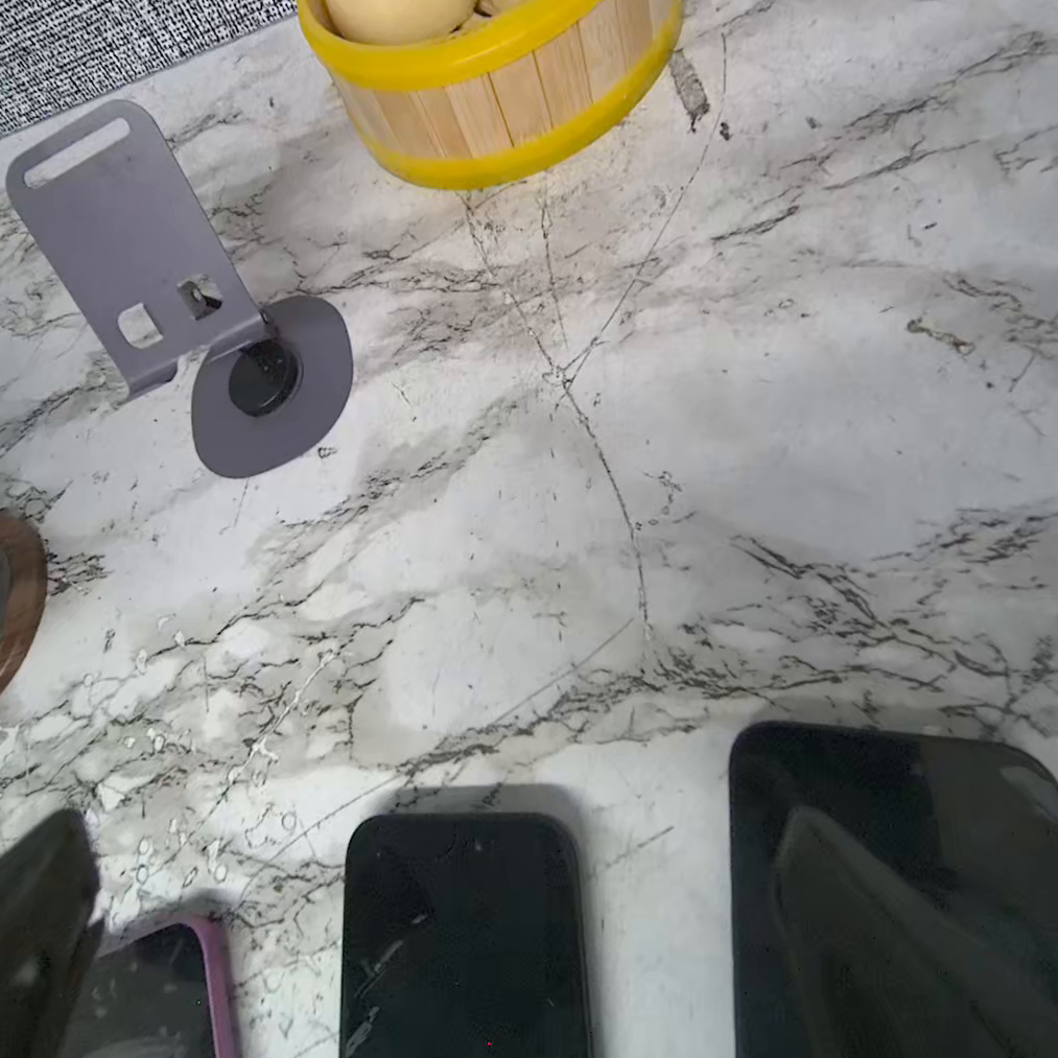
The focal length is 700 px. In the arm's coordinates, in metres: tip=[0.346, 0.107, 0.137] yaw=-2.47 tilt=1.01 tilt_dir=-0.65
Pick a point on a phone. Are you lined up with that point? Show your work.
Phone: at (465, 968)
Going straight down, the gripper lands at: (606, 867)
Error right in the image ≈ -0.040 m
Error up in the image ≈ -0.023 m
Image right, in the arm's axes = (cos(yaw), sin(yaw)) = (cos(-2.47), sin(-2.47)) = (-0.783, -0.622)
Image up, in the arm's axes = (-sin(yaw), cos(yaw)) = (0.622, -0.783)
Move = error right * image right + error up * image up = -0.040 * (-0.783, -0.622) + (-0.023) * (0.622, -0.783) = (0.017, 0.043) m
New position = tip + move = (0.346, 0.107) + (0.017, 0.043) = (0.363, 0.150) m
Distance to move = sqrt(0.017^2 + 0.043^2) = 0.046 m
Lined up (within 0.02 m)? 0.046 >= 0.02, so no
